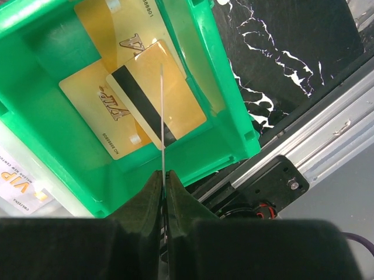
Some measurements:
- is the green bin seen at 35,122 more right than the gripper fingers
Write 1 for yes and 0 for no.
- 0
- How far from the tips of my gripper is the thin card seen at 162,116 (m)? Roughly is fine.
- 0.08 metres away.
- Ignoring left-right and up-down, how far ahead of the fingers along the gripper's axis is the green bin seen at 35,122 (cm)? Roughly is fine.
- 2 centimetres along the approach axis.
